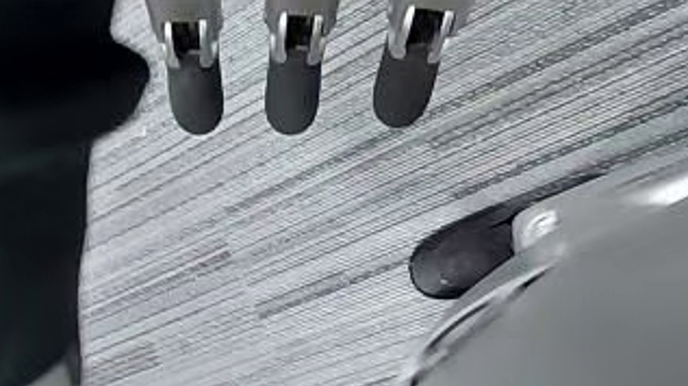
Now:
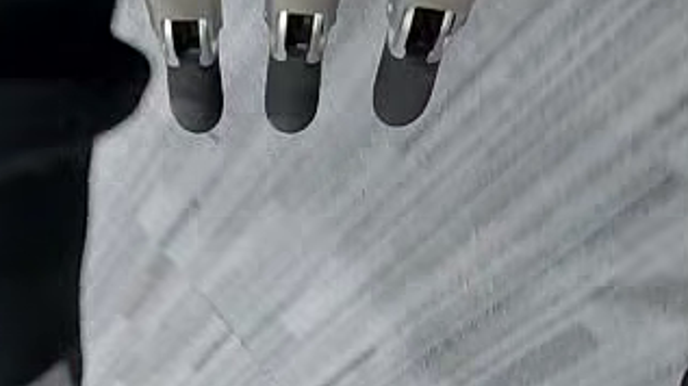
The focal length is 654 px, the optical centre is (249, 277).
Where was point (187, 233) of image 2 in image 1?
out of view
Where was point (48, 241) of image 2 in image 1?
on the gripper
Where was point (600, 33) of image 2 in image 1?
hidden
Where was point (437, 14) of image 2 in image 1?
on the gripper
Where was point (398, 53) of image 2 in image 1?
on the gripper
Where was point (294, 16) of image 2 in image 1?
on the gripper
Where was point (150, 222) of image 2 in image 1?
out of view
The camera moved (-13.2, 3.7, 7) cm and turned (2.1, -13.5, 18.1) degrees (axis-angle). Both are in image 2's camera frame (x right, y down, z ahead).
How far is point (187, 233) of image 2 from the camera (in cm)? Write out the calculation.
In image 1: out of view, so can't triangulate
Depth by eye ~ 79.5 cm
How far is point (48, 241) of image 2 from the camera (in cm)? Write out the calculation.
In image 1: it moves with the camera, so can't triangulate
Depth by eye ~ 6.6 cm
